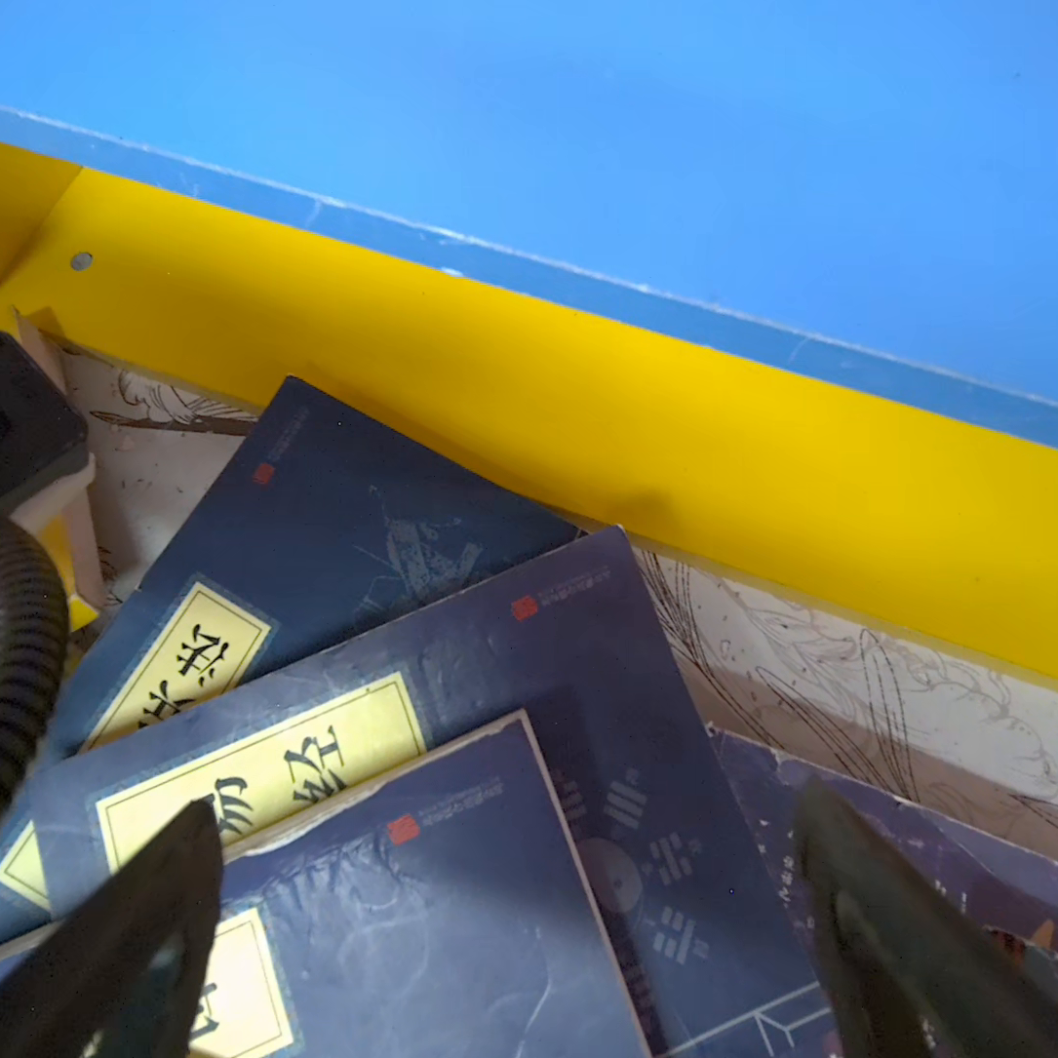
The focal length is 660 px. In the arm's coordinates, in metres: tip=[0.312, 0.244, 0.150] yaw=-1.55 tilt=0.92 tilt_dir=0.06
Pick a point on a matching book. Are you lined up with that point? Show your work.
Matching book: pixel (411, 932)
Going straight down, the gripper lands at: (530, 826)
Error right in the image: about -0.030 m
Error up in the image: about -0.022 m
Image right, in the arm's axes = (cos(yaw), sin(yaw)) = (cos(-1.55), sin(-1.55)) = (0.021, -1.000)
Image up, in the arm's axes = (-sin(yaw), cos(yaw)) = (1.000, 0.021)
Move = error right * image right + error up * image up = -0.030 * (0.021, -1.000) + (-0.022) * (1.000, 0.021) = (-0.023, 0.030) m
Goal = tip + move = (0.312, 0.244) + (-0.023, 0.030) = (0.289, 0.274) m
Distance to move = sqrt((-0.023)^2 + 0.030^2) = 0.038 m
Lined up (within 0.02 m)? 0.038 >= 0.02, so no
